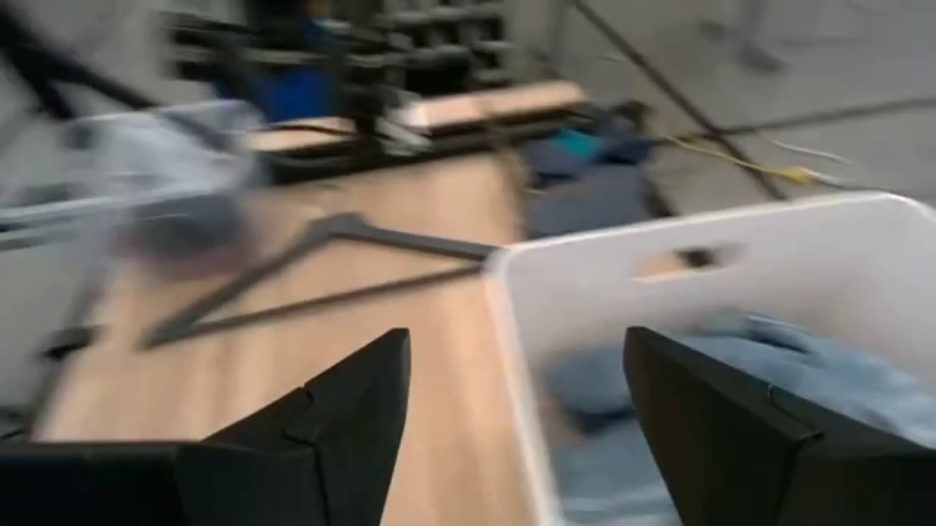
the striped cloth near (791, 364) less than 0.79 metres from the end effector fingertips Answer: yes
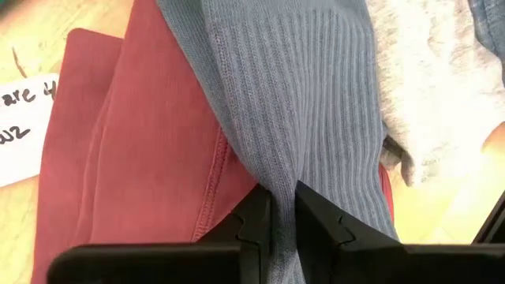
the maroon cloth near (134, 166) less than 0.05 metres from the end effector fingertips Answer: no
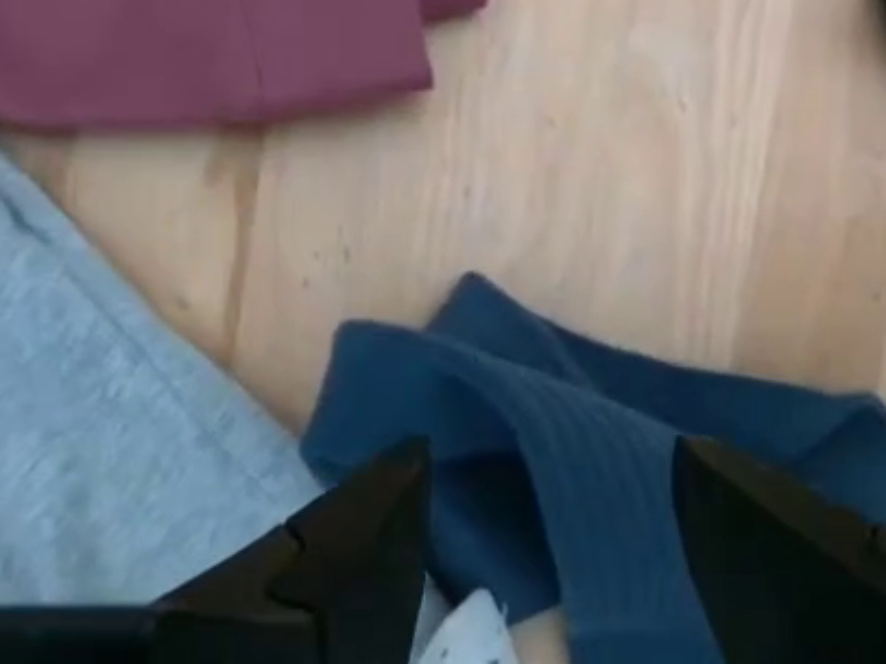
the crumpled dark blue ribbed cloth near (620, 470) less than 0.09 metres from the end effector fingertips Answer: yes
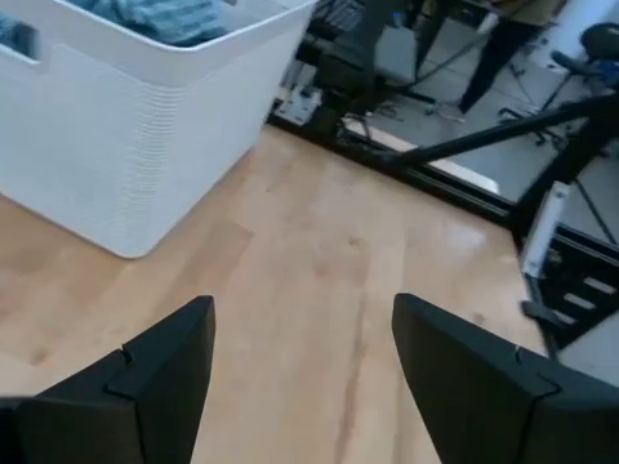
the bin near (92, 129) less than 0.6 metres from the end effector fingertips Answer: yes
